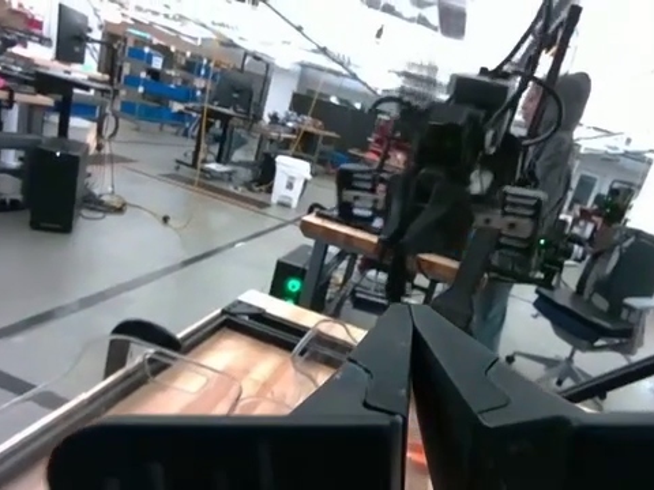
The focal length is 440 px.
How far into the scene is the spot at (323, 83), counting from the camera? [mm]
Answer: Approximately 5522 mm.
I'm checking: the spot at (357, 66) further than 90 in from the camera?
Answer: Yes.
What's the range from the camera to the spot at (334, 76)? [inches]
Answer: Approximately 215.6 in.
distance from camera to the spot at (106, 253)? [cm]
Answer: Approximately 317.1 cm.
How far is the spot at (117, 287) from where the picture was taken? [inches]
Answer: Approximately 108.5 in.
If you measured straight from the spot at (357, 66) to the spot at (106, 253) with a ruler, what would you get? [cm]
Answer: Approximately 361.7 cm.
